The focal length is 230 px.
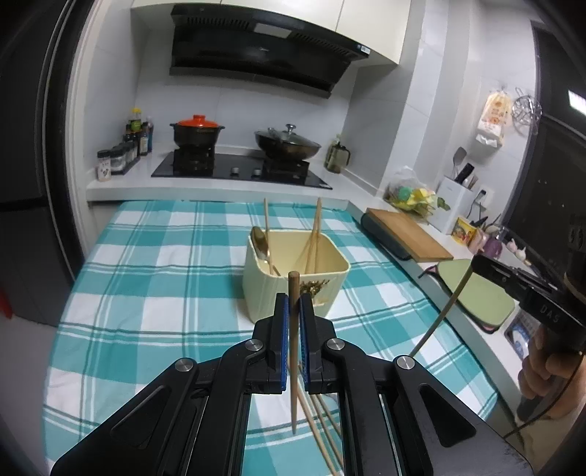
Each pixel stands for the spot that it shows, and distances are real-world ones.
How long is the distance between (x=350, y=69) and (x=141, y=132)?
1.254m

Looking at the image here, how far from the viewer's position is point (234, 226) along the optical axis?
0.640m

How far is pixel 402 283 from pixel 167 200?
0.777 meters

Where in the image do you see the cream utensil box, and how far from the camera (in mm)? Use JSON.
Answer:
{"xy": [266, 294], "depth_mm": 336}

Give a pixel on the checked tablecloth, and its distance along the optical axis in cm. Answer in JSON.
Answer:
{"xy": [154, 278], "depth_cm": 39.9}

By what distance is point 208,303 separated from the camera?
0.393 m

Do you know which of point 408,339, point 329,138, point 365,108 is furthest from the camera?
point 329,138

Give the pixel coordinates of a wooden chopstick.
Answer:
(293, 352)

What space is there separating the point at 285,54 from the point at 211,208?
83.5 cm

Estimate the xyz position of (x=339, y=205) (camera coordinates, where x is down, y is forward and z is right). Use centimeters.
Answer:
(-15.3, 90.5, 19.8)

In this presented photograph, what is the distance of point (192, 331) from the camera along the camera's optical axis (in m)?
0.332

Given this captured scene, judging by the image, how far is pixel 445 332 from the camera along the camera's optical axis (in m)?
0.436

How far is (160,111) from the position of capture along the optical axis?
911 mm

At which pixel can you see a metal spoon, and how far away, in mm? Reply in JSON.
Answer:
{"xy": [261, 240], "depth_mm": 400}

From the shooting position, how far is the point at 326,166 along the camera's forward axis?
137.3cm

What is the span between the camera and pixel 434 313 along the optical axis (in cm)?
49.5

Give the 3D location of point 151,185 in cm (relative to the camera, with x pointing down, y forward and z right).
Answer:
(-19.3, 63.7, -47.0)

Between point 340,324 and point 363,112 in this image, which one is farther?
point 363,112

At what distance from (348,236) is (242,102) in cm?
92.1

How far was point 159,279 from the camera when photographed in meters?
0.401

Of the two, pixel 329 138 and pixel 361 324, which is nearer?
pixel 361 324
